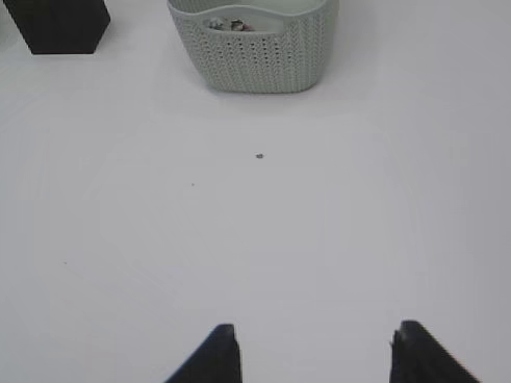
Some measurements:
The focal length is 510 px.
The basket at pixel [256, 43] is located 38.8 centimetres from the end effector's fingertips.
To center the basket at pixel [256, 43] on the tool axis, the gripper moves 4.3 centimetres to the left and 3.6 centimetres up.
